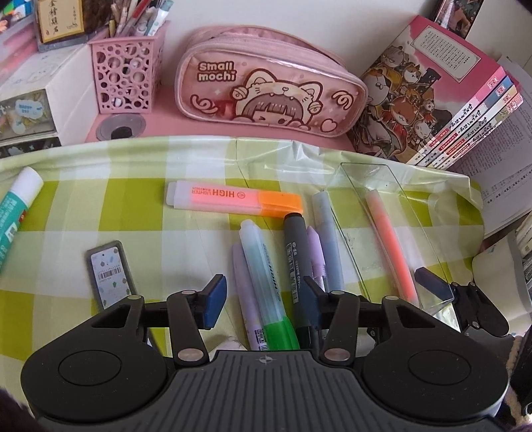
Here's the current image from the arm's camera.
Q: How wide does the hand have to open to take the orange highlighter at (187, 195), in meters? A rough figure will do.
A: 0.02
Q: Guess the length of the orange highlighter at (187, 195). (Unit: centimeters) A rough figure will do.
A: 12
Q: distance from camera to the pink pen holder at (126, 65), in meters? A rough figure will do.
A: 0.19
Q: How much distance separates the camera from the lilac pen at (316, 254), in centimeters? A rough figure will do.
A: 20
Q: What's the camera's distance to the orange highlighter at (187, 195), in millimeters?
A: 194
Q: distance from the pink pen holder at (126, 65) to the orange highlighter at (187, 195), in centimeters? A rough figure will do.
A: 16
